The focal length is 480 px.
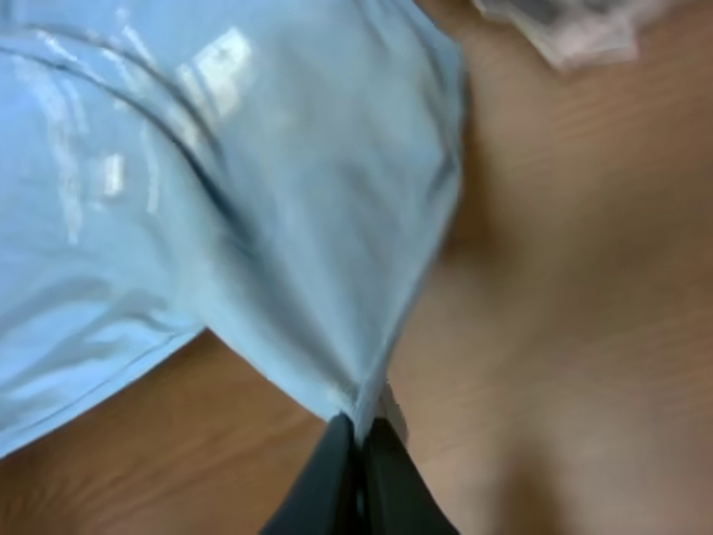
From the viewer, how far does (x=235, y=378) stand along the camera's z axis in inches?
18.17

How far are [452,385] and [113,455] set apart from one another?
0.380 meters

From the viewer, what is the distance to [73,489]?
547 mm

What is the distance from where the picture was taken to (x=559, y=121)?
0.348 m

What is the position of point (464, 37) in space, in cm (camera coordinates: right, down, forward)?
(8.1, -17.3, 36.1)

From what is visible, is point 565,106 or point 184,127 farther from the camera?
point 184,127

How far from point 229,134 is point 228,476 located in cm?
32.9

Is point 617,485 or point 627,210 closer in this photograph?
point 627,210

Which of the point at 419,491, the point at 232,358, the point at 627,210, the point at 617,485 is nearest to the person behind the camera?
the point at 419,491

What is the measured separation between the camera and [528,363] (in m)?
0.377

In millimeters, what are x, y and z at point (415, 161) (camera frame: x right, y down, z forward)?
(44, -80, 362)

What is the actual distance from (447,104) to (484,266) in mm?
127

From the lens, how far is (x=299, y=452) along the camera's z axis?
1.480 ft

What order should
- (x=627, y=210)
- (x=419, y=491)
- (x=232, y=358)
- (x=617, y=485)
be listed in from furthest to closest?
(x=232, y=358) > (x=617, y=485) > (x=627, y=210) > (x=419, y=491)

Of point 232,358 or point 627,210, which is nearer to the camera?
point 627,210

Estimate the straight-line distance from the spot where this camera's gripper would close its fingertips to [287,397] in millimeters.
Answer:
368

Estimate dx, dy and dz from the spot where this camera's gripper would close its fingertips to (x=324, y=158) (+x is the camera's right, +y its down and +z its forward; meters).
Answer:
(-0.024, -0.118, 0.272)

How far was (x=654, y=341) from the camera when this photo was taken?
348 mm

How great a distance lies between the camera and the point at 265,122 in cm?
37.8

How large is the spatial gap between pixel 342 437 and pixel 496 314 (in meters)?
0.320

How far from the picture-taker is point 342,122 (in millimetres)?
366

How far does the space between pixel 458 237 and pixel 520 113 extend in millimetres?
102

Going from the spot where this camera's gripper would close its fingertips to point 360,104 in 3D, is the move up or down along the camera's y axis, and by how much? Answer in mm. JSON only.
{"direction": "up", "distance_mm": 158}

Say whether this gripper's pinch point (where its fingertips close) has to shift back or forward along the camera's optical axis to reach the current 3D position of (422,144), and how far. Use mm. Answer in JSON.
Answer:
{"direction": "forward", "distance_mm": 264}

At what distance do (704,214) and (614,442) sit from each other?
0.587 feet

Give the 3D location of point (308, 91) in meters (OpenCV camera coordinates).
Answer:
(-0.037, -0.135, 0.369)

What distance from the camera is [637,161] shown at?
13.25 inches
